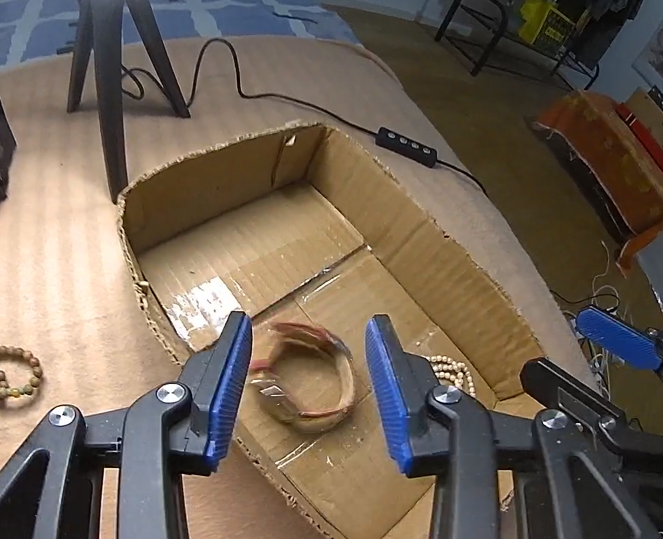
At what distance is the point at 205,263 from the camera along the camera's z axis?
9.12 inches

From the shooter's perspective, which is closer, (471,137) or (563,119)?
(471,137)

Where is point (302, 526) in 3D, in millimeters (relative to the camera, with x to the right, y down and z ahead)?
(-14, 149, 175)

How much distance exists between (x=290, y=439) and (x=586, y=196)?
62.20 inches

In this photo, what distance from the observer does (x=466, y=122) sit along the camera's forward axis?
118.1cm

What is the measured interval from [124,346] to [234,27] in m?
0.46

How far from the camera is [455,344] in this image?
0.26 metres

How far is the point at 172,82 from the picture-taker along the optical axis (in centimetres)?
26.5

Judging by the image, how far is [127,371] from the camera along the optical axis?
0.611 ft

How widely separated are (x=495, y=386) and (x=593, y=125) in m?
1.43

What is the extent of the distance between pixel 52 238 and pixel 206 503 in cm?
19.9

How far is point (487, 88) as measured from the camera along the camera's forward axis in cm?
144.7

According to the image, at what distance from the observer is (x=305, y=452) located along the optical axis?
0.20 m

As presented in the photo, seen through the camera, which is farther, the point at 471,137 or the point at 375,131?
the point at 471,137

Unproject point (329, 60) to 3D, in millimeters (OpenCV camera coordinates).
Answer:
(1, -276, 437)

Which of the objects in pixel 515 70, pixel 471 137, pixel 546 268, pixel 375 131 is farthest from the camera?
pixel 515 70

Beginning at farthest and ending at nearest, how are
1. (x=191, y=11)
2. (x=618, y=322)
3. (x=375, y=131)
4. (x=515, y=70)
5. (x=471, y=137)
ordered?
(x=515, y=70) > (x=471, y=137) > (x=191, y=11) > (x=375, y=131) > (x=618, y=322)

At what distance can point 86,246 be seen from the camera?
0.21 m

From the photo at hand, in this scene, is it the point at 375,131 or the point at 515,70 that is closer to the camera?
the point at 375,131

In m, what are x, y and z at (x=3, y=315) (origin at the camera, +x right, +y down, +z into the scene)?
(-0.206, 0.037, 0.165)

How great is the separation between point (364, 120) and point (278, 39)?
18.4 centimetres

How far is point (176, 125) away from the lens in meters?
0.29

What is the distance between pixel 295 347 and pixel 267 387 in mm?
39
